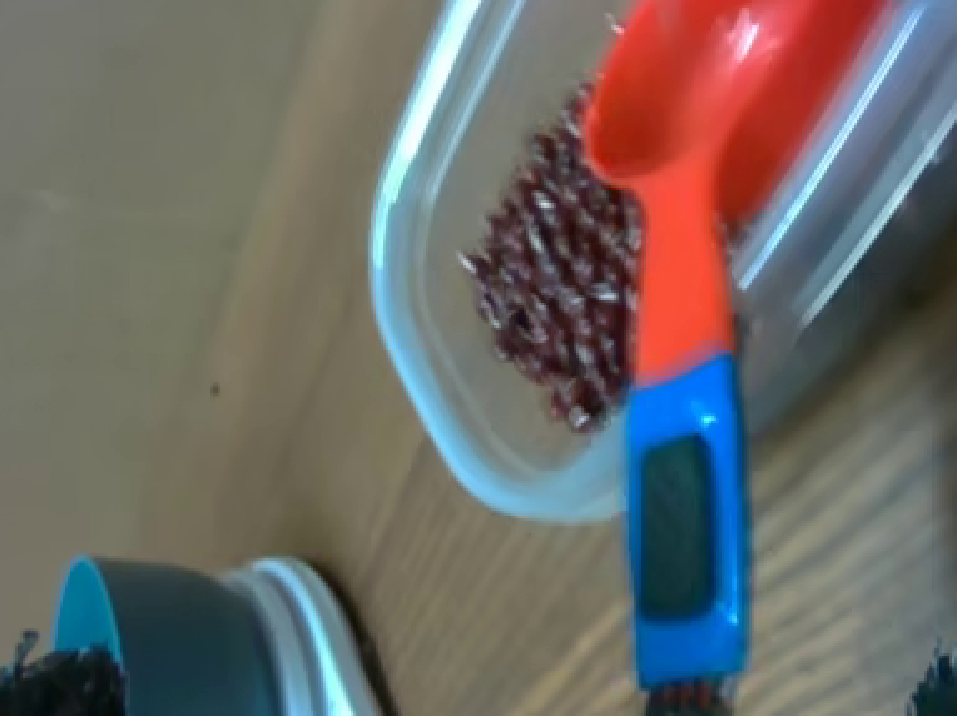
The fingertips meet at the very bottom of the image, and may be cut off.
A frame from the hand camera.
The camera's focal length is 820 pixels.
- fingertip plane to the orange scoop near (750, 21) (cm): 11.6
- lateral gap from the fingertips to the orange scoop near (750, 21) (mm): right by 47
